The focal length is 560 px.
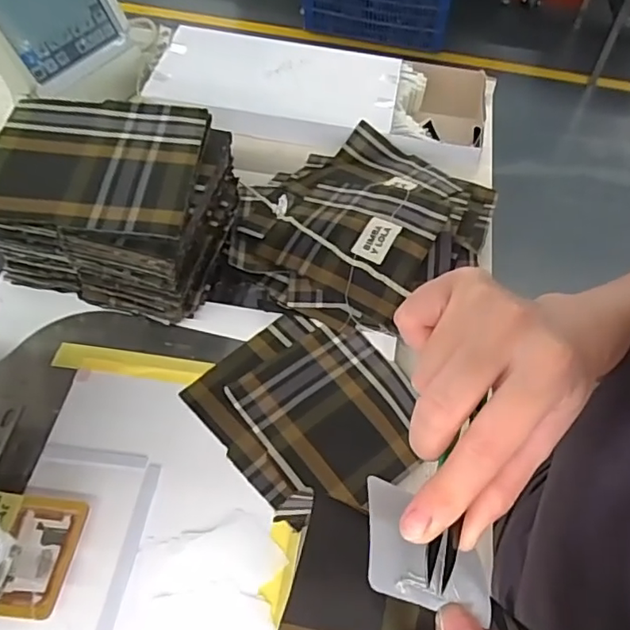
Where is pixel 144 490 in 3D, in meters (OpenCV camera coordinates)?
(-0.135, 0.143, 0.471)

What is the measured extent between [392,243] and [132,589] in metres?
0.374

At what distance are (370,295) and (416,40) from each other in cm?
198.8

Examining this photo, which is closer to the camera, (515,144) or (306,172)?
(306,172)

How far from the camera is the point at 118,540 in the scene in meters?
0.452

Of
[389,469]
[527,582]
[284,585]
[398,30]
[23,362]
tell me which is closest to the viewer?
[527,582]

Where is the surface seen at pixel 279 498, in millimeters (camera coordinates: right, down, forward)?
(-27, 152, 464)

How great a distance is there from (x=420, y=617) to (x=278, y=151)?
0.616 metres

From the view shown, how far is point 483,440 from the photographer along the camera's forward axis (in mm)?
189

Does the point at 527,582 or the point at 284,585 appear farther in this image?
the point at 284,585

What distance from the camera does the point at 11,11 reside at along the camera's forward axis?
2.128ft

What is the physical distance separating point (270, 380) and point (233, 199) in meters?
0.193

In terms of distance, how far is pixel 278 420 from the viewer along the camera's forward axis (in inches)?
19.71

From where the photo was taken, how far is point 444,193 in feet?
1.981

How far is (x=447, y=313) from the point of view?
0.739ft

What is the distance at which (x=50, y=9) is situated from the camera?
0.678 meters

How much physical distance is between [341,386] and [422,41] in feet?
6.866

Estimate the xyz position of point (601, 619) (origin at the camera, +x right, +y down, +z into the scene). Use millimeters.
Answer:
(131, 139, 237)

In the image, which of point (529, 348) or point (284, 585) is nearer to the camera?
point (529, 348)

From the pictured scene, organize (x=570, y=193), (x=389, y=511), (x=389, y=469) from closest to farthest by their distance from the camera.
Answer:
(x=389, y=511) < (x=389, y=469) < (x=570, y=193)

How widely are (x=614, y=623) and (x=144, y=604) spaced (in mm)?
331

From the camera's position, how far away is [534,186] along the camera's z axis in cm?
183.6

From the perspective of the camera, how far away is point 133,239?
18.53 inches
